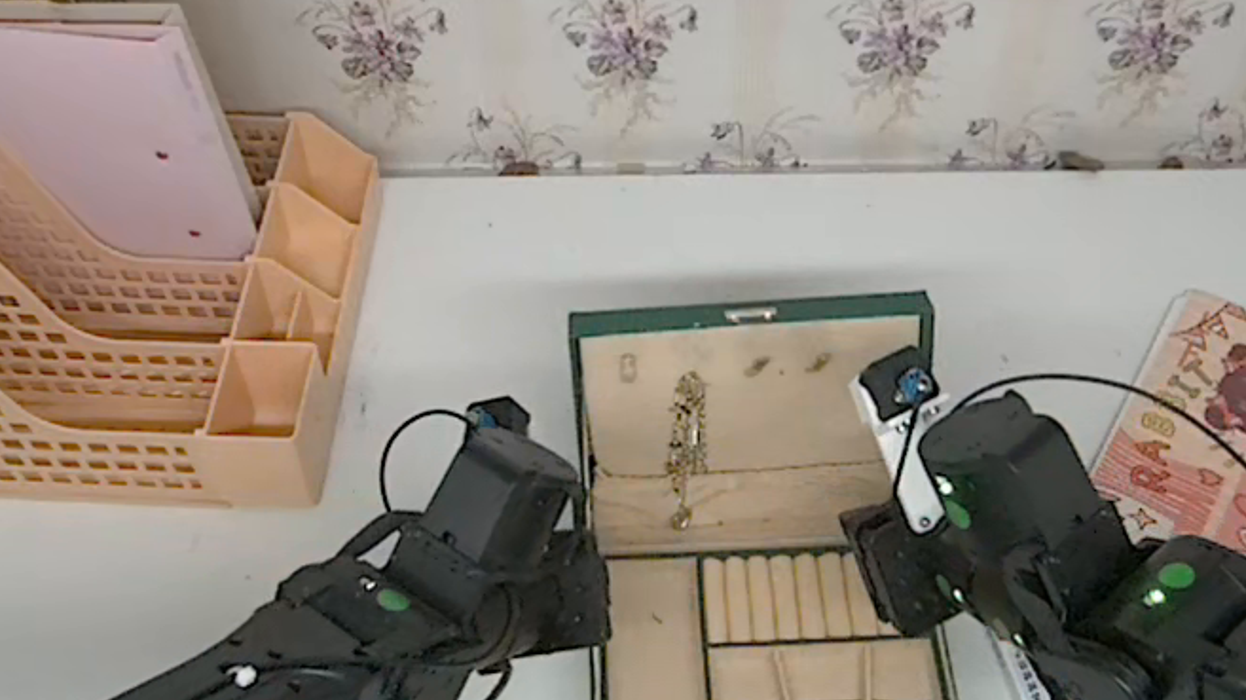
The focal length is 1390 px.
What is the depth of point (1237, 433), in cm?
105.5
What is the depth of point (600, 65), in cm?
119.8
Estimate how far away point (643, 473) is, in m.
0.92
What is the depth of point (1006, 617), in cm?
65.6
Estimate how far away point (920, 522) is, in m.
0.74
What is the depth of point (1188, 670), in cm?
55.8
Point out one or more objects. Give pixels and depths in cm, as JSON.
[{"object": "pink folder in organizer", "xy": [131, 148], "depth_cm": 97.0}]
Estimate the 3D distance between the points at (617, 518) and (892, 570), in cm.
24.9
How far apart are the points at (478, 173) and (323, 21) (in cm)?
19.3
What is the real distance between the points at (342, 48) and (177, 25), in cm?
29.0
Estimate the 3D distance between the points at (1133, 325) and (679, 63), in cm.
43.4
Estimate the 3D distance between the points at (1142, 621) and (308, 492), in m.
0.61
